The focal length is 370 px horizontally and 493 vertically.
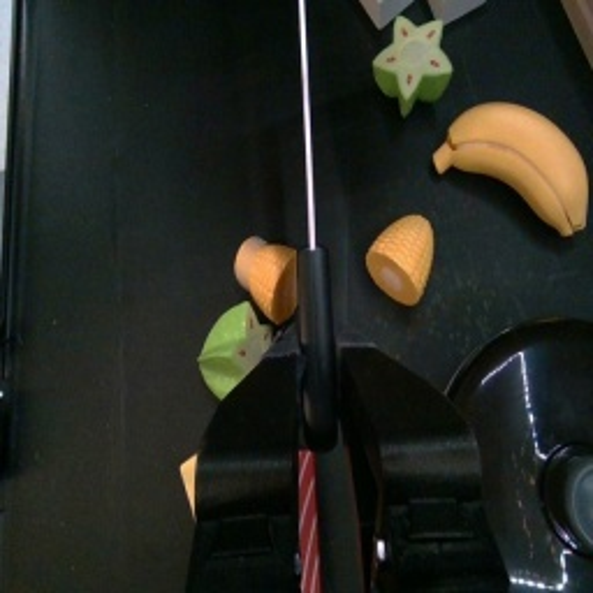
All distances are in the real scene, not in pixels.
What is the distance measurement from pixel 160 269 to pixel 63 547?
16.0 centimetres

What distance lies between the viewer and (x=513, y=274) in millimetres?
228

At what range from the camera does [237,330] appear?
0.227 m

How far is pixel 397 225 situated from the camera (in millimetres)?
222

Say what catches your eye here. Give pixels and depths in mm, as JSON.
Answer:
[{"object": "cleaver", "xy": [318, 343], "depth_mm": 115}, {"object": "green star", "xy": [413, 63], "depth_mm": 234}, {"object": "banana", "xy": [522, 160], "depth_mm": 213}]

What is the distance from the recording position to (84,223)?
0.976ft

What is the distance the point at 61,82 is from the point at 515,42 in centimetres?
38.2

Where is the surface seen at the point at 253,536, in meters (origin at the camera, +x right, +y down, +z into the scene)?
(-0.009, 0.035, 0.070)

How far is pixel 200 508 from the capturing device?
71 mm

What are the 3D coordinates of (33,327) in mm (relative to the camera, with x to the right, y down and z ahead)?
(-212, 20, 288)

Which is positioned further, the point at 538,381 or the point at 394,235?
the point at 394,235

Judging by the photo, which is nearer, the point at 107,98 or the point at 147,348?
the point at 147,348

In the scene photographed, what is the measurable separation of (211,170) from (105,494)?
19.3 cm

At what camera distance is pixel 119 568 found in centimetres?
24.1

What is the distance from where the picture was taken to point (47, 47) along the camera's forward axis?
13.68 inches

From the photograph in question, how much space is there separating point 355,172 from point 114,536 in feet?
0.828

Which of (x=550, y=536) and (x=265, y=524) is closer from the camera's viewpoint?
(x=265, y=524)

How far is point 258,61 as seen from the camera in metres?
0.295
